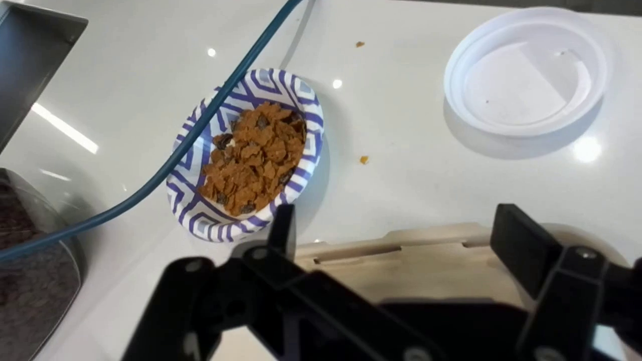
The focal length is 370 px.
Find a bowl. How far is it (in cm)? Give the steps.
Position in the image: (271, 85)
Edge pixels: (196, 236), (308, 86)
Span in the image = sqrt((308 - 196)^2 + (236 - 86)^2) = 187 px
Physical span ≈ 14.2 cm
Distance = focal length * physical span / span in the image = 370 * 14.2 / 187 = 28.1 cm
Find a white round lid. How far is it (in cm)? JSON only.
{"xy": [527, 78], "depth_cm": 24.1}
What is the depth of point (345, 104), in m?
0.303
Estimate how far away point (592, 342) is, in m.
0.073
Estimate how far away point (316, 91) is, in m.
0.323
